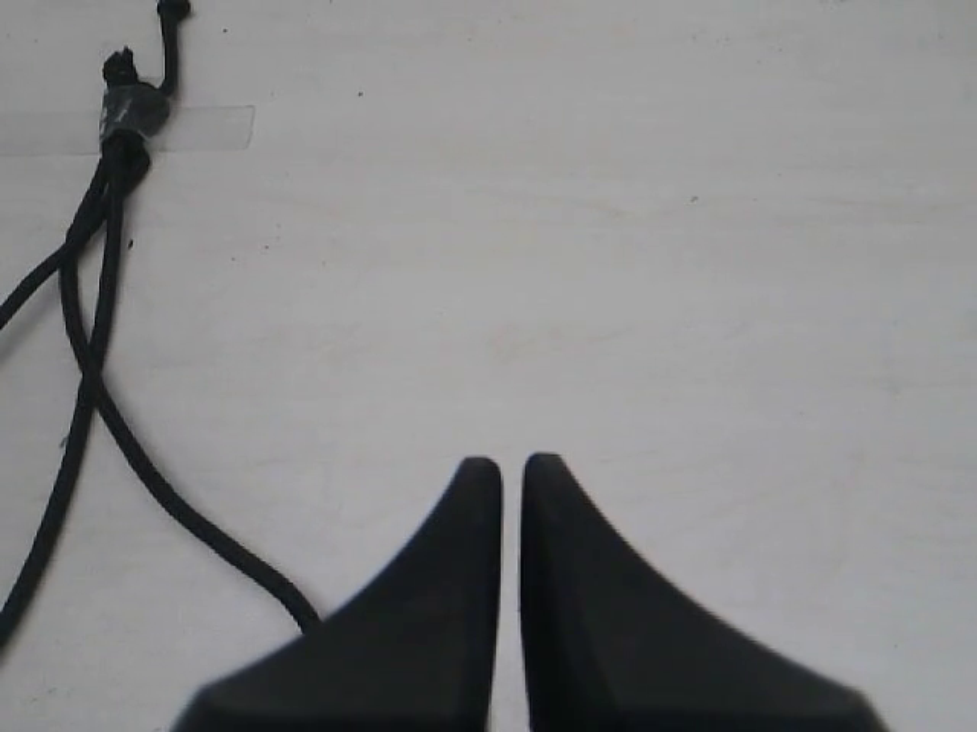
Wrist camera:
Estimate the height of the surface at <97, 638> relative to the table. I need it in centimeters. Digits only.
0.0
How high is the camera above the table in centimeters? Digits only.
27.5
